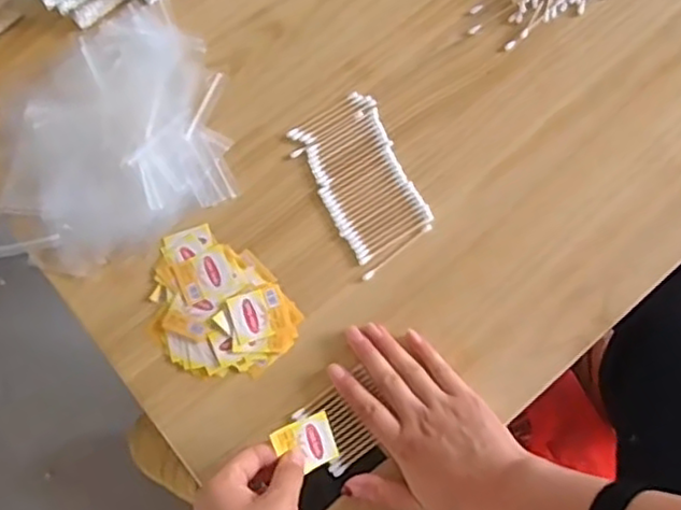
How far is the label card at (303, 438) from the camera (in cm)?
51.2
